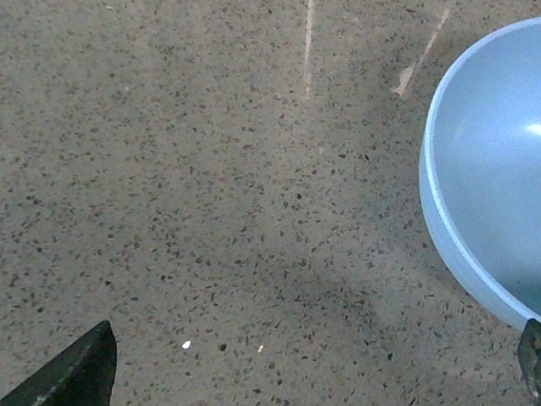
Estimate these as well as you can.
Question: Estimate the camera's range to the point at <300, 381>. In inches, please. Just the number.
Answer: 7.2

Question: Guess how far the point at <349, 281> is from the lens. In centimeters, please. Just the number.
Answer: 20.2

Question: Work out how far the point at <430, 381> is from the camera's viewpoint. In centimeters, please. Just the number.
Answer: 18.5

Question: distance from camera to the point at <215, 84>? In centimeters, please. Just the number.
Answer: 24.4

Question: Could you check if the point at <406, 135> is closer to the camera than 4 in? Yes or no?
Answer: No.

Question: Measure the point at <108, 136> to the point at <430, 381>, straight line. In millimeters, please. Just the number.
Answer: 177

